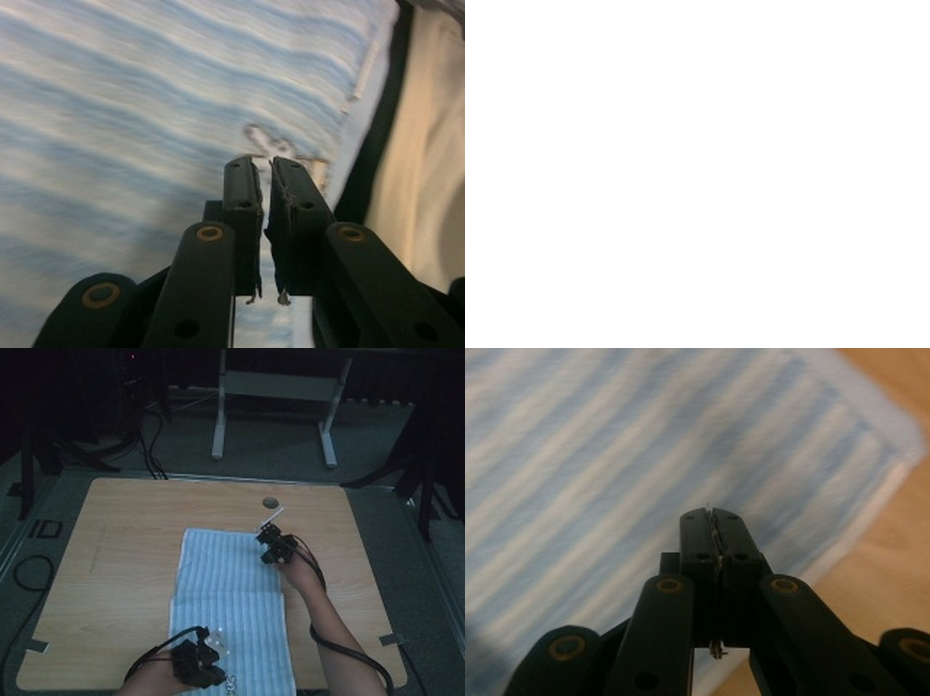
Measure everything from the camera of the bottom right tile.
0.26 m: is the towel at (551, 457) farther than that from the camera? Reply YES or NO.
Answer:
NO
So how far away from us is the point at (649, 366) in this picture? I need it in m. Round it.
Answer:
0.13 m
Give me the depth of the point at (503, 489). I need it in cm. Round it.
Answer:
12 cm
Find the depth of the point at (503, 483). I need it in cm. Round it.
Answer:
12 cm
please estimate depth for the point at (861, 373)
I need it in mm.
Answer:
139 mm
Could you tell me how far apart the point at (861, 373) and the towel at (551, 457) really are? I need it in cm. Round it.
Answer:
14 cm
